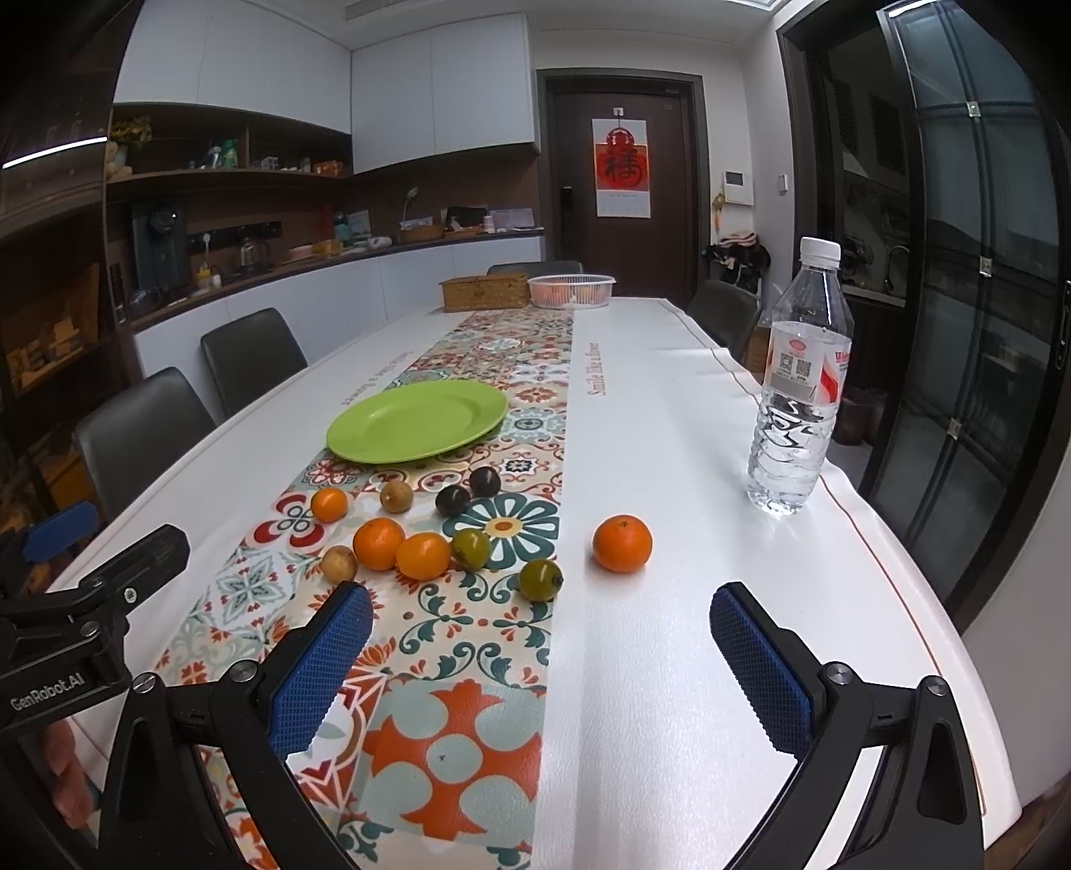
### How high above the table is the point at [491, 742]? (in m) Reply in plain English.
It's 0.000 meters up.

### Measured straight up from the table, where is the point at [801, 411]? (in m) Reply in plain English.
It's 0.097 meters up.

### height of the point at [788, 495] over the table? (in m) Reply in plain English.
It's 0.022 meters up.

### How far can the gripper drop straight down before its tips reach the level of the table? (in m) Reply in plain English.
I'd estimate 0.111 meters.

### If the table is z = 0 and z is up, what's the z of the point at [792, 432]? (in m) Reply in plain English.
It's 0.079 meters up.

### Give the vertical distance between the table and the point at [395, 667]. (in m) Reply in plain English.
Its height is 0.000 meters.

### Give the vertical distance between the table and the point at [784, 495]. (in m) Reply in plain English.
Its height is 0.021 meters.

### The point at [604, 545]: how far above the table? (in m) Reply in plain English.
It's 0.022 meters up.

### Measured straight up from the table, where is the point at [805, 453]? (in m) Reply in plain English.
Its height is 0.063 meters.

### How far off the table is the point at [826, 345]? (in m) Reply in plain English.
It's 0.150 meters up.

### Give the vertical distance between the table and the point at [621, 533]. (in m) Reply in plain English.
It's 0.030 meters up.

